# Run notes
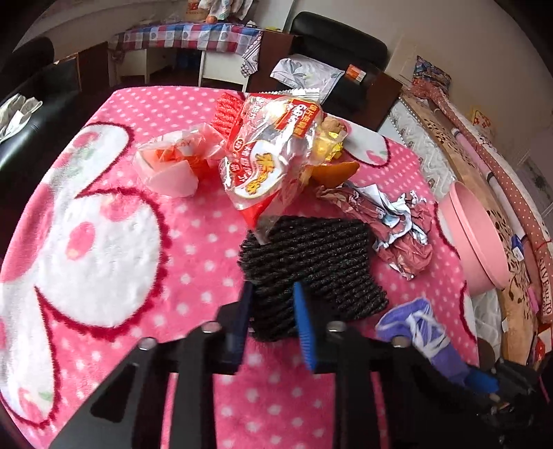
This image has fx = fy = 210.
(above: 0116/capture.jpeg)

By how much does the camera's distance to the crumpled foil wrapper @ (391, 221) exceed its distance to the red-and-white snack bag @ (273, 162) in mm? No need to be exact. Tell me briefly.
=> Looks like 53 millimetres.
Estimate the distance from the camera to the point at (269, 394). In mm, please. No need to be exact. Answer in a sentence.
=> It's 101 millimetres away.
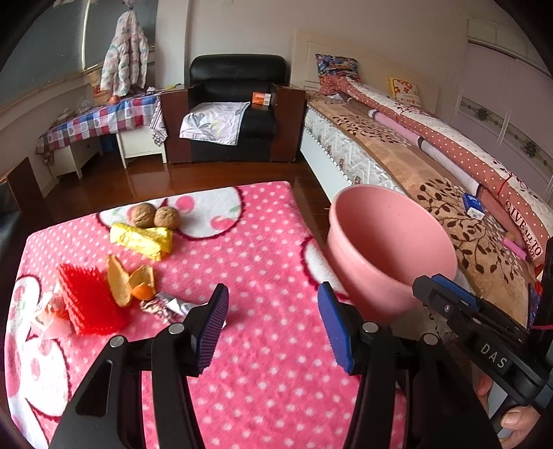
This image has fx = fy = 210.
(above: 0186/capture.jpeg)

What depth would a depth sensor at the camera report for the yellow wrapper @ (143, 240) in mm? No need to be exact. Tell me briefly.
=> 225 millimetres, roughly.
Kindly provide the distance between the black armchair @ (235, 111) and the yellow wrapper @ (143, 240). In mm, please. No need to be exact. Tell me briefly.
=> Looks like 1241 millimetres.
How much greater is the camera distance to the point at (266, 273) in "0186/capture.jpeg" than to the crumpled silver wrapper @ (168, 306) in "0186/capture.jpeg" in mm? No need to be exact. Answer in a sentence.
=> The point at (266, 273) in "0186/capture.jpeg" is farther by 71 millimetres.
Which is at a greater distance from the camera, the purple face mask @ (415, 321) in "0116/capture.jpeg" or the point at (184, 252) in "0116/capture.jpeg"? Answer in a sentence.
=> The point at (184, 252) in "0116/capture.jpeg" is deeper.
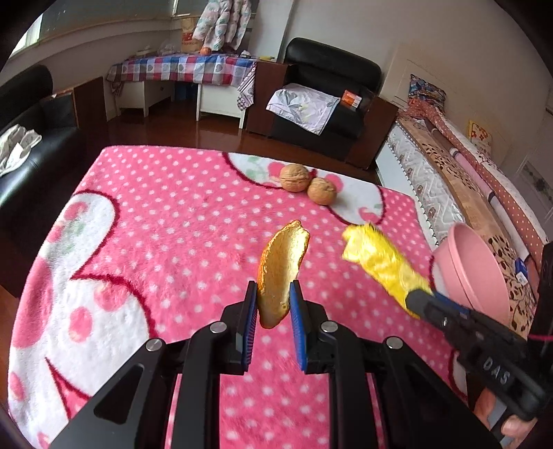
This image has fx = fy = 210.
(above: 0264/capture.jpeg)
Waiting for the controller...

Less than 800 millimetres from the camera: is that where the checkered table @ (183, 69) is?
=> Nope.
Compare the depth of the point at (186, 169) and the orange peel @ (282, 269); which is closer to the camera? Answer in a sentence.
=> The orange peel @ (282, 269) is nearer the lens.
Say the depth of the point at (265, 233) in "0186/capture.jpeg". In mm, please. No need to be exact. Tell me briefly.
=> 285 millimetres.
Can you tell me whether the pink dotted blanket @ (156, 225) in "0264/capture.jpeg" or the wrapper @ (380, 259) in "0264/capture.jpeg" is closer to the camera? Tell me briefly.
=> Looks like the wrapper.
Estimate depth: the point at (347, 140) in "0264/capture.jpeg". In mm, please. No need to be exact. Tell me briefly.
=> Approximately 1254 millimetres.
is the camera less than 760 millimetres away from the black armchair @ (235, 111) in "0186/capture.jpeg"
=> Nope.
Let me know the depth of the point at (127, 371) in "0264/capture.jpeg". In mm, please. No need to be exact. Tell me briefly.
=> Maybe 48 millimetres.
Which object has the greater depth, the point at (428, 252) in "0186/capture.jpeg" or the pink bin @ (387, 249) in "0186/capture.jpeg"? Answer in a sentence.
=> It would be the pink bin @ (387, 249) in "0186/capture.jpeg".
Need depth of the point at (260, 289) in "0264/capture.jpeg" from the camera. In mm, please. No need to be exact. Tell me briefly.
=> Estimated at 119 millimetres.
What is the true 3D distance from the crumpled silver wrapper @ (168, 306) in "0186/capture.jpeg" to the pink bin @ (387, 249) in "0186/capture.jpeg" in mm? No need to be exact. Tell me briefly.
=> Approximately 411 millimetres.
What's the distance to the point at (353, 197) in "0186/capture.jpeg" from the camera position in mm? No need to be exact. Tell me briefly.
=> Looks like 339 millimetres.
